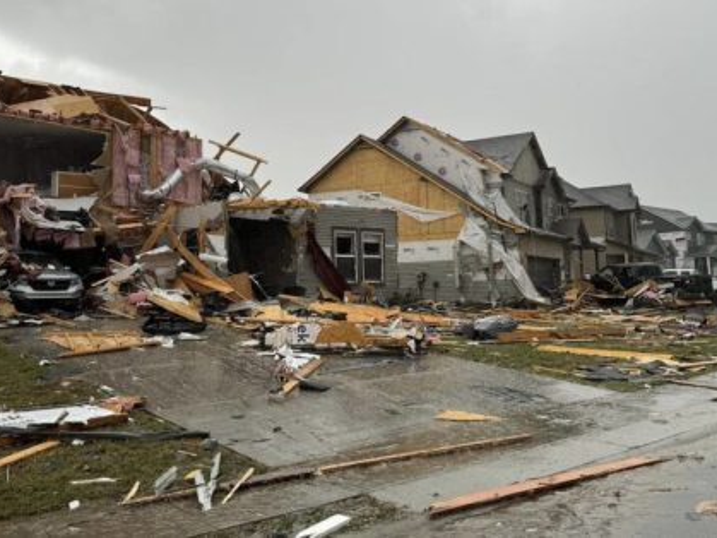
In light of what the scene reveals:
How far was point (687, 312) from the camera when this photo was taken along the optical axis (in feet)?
87.2

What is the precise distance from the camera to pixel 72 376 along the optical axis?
9101mm

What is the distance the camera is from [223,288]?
56.1 ft

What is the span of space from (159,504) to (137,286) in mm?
12050

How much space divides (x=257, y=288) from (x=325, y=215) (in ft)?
16.6

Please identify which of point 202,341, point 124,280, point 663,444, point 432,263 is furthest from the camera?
point 432,263

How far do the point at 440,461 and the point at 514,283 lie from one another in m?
24.0

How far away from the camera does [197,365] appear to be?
394 inches

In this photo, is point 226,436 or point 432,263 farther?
point 432,263

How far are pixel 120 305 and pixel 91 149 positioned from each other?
973cm

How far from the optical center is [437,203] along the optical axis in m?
31.4

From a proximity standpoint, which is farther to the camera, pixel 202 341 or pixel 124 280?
pixel 124 280

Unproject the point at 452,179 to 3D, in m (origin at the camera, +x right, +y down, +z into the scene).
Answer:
(4.28, -4.09, 33.17)

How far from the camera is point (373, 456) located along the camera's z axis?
6.26 meters

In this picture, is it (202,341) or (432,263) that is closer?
(202,341)

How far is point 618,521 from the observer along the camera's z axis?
14.8ft

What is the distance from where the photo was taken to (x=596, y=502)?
4.97 metres

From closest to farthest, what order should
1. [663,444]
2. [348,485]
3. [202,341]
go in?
[348,485] → [663,444] → [202,341]

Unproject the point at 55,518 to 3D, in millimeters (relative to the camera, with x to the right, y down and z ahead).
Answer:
(-1945, 1599, 4717)

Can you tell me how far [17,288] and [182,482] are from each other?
1097 cm

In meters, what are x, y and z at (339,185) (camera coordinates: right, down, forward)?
(-0.91, -4.03, 35.45)

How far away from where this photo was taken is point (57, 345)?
11.2 metres

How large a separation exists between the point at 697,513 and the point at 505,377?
558 cm
